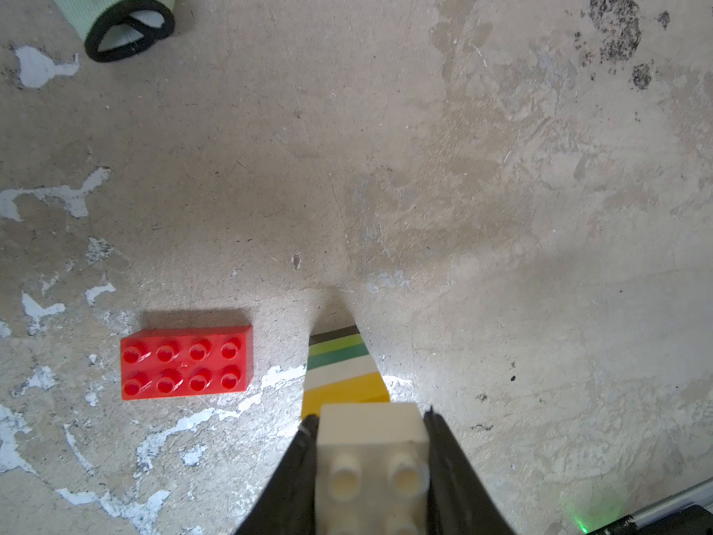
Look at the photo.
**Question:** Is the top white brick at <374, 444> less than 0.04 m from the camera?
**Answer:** no

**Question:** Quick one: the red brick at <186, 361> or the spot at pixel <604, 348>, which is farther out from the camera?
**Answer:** the spot at pixel <604, 348>

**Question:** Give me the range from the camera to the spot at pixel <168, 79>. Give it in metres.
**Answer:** approximately 0.183 m

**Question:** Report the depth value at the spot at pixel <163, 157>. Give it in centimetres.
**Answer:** approximately 18.5 cm

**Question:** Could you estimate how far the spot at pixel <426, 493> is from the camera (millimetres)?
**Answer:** approximately 79 mm

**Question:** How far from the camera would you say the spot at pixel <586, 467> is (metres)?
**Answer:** approximately 0.232 m

